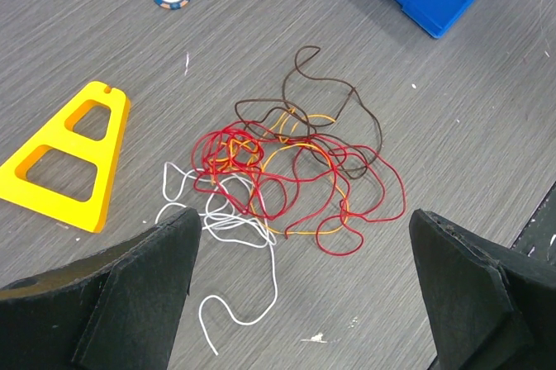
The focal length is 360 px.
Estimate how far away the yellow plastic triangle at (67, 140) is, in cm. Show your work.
Actual span ≈ 12.0 cm
Opposite edges: (40, 212), (89, 83)
Span in the image = sqrt((89 - 40)^2 + (212 - 83)^2) = 138 px
Depth = focal length * actual span / span in the image = 360 * 12.0 / 138 = 31.3 cm
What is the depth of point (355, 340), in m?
0.329
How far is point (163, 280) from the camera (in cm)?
11.0
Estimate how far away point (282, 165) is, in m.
0.352
